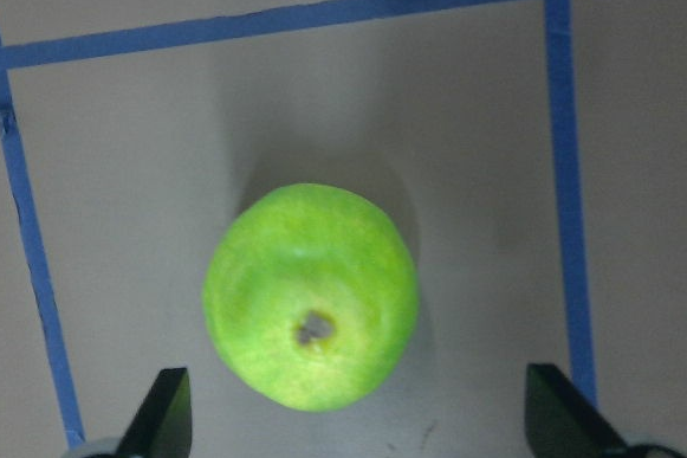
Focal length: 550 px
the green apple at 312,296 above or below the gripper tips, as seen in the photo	above
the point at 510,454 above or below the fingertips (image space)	below
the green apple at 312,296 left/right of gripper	left
